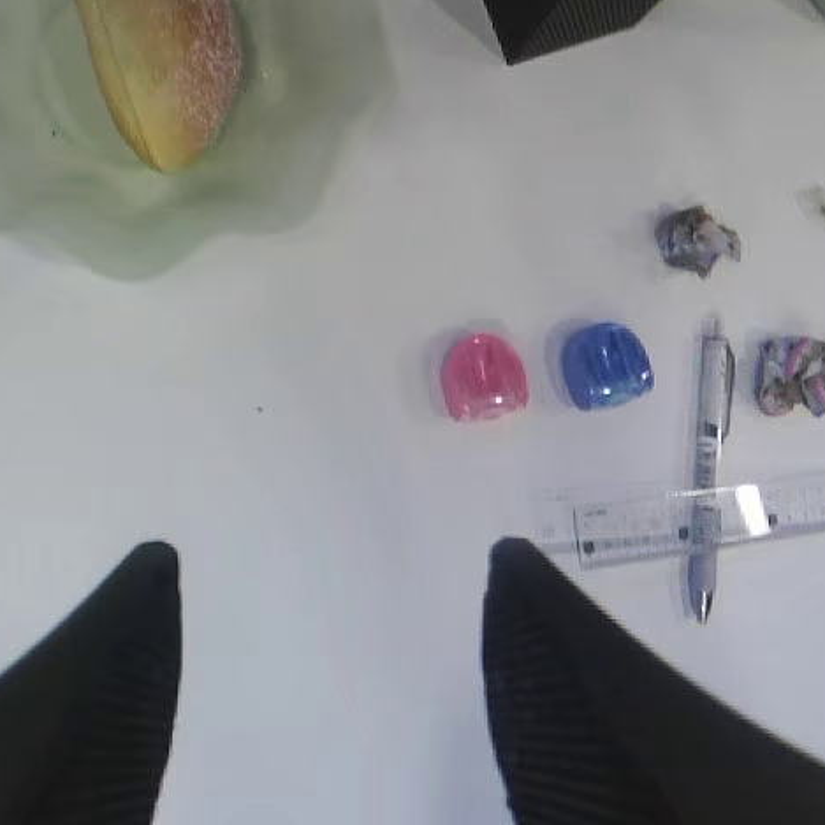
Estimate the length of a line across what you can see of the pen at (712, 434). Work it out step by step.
Actual size ≈ 14.0 cm
Edges: (697, 619), (721, 326)
Apparent size = √((721 - 697)² + (619 - 326)²) = 294 px
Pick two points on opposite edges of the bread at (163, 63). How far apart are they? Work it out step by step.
Actual size ≈ 6.0 cm
Edges: (98, 82), (237, 43)
Apparent size = √((237 - 98)² + (82 - 43)²) = 144 px
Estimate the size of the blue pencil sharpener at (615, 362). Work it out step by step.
Actual size ≈ 3.9 cm
Edges: (565, 379), (646, 352)
Apparent size = √((646 - 565)² + (379 - 352)²) = 85 px
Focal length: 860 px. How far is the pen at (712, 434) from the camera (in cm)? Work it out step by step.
Depth = focal length · actual size / apparent size = 860 · 14.0 / 294 = 41.0 cm
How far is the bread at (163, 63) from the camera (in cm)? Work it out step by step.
Depth = focal length · actual size / apparent size = 860 · 6.0 / 144 = 35.8 cm
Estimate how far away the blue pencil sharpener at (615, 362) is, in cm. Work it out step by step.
Depth = focal length · actual size / apparent size = 860 · 3.9 / 85 = 39.5 cm
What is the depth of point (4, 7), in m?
0.395
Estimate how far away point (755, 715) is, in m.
0.414
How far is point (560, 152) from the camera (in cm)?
42.8
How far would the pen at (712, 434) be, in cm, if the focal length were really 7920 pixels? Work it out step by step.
Depth = focal length · actual size / apparent size = 7920 · 14.0 / 294 = 377.1 cm
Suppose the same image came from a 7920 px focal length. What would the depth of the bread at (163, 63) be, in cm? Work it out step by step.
Depth = focal length · actual size / apparent size = 7920 · 6.0 / 144 = 330.0 cm
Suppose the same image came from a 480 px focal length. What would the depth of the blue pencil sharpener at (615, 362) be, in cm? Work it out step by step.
Depth = focal length · actual size / apparent size = 480 · 3.9 / 85 = 22.0 cm
